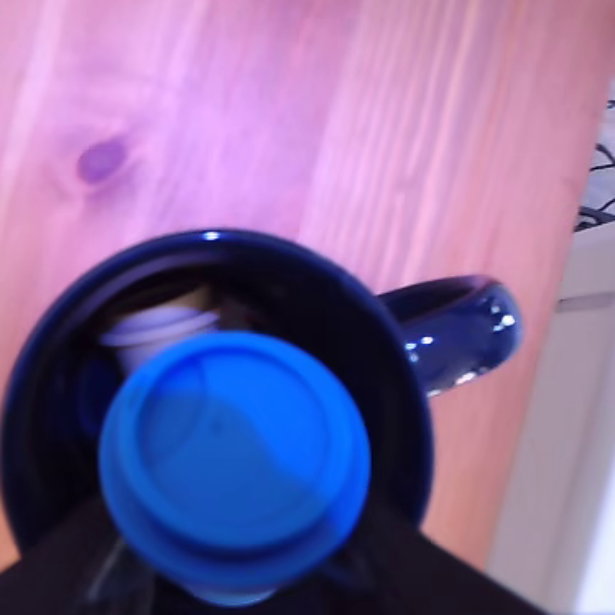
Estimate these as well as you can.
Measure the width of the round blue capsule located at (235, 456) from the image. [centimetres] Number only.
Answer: 3.6
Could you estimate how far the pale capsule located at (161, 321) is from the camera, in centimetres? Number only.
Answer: 18.6
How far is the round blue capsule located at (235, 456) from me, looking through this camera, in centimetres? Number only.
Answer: 9.7
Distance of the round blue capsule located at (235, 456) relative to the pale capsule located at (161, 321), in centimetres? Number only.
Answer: 9.2
